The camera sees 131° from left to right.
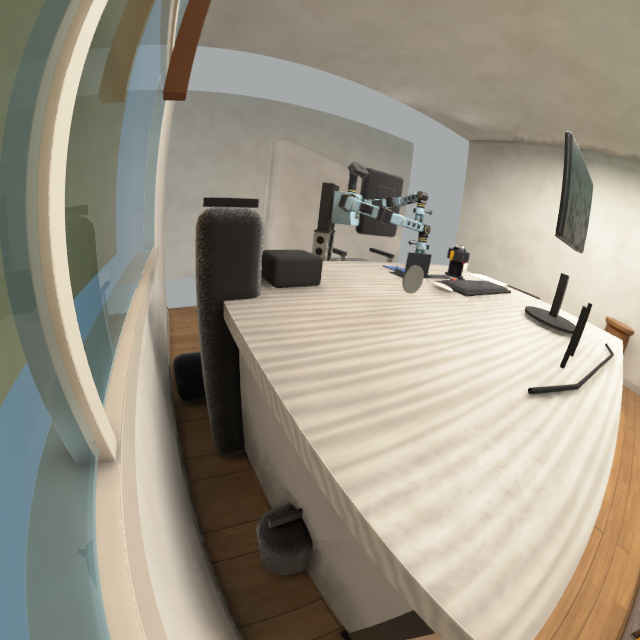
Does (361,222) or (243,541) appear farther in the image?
(361,222)

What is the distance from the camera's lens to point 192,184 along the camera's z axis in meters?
3.19

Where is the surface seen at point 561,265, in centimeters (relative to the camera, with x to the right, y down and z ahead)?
(315.7, -71.2, 265.5)

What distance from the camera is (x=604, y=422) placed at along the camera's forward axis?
0.39 metres

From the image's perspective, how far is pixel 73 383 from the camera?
148mm

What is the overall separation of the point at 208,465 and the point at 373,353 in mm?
951

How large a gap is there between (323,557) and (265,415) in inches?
16.61

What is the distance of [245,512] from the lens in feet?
2.92

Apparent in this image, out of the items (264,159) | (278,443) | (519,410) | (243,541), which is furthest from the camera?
(264,159)

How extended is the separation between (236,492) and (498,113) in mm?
4204

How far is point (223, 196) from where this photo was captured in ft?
11.37

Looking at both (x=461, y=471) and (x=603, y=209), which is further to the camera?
(x=603, y=209)

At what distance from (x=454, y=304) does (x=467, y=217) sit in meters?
3.65

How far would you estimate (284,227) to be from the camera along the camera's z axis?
409.7 cm

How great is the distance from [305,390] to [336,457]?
15.6cm

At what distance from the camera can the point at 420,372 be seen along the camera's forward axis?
57.8 cm

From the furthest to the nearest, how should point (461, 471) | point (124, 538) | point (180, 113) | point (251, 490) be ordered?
point (180, 113), point (251, 490), point (461, 471), point (124, 538)

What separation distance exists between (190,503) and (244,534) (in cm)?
23.0

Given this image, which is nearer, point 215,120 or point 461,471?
point 461,471

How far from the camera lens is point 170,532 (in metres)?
0.34

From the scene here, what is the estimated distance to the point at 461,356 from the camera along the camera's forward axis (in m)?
0.67

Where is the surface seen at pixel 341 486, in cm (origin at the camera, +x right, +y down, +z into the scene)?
(2.7, 20.6, 30.5)

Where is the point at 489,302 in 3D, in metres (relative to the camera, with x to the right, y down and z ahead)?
(0.863, -0.089, 1.246)
